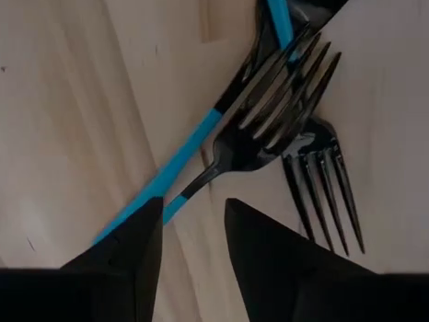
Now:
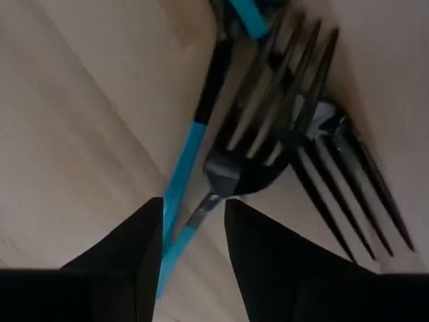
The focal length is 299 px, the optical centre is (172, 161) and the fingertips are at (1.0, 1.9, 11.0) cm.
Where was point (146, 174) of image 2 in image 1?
[139, 144]
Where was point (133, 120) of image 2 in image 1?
[143, 92]
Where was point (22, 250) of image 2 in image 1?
out of view
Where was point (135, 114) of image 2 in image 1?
[148, 88]
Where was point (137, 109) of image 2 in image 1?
[151, 85]
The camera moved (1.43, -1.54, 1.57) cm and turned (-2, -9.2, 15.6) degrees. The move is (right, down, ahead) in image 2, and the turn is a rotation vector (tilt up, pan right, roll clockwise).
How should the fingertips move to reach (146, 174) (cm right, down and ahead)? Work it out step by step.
In image 1: (139, 144)
Lens distortion: small
With the camera's turn undone = (139, 144) rotated by (2, 9.2, -15.6) degrees = (182, 137)
Parallax in y = 137 - 174 = -37 px
Pixels from centre = 137 - 161 = -24 px
Depth = (focal length · move down - pixels from centre · move ahead) / parallax = (299 · (-1.54) - (-24) · 1.57) / (-37) = (-460.46 - (-37.68)) / (-37) = -422.78 / (-37) = 11.4 cm
Right of the camera = (x - centre x) · depth / focal length = (146 - 172) · 11.4 / 299 = -1.0 cm
Down from the camera = (y - centre y) · depth / focal length = (174 - 161) · 11.4 / 299 = 0.5 cm
From the fingertips = (right, down, depth) - fingertips = (-1.0, 0.5, 11.4) - (1.0, 1.9, 11.0) = (-2.0, -1.4, 0.4) cm
Between the fingers? maybe
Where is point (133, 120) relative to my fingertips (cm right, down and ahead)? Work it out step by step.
In image 1: (143, 92)
Lens distortion: small
With the camera's turn undone = (143, 92) rotated by (2, 9.2, -15.6) degrees = (172, 85)
Parallax in x = 172 - 133 = 39 px
Pixels from centre = 172 - 172 = 0 px
Depth = (focal length · move right - pixels from centre · move ahead) / parallax = (299 · 1.43 - 0 · 1.57) / 39 = (427.57 - 0) / 39 = 427.57 / 39 = 11.0 cm
Right of the camera = (x - centre x) · depth / focal length = (133 - 172) · 11.0 / 299 = -1.4 cm
Down from the camera = (y - centre y) · depth / focal length = (120 - 161) · 11.0 / 299 = -1.5 cm
From the fingertips = (right, down, depth) - fingertips = (-1.4, -1.5, 11.0) - (1.0, 1.9, 11.0) = (-2.4, -3.4, 0.0) cm
Between the fingers? no
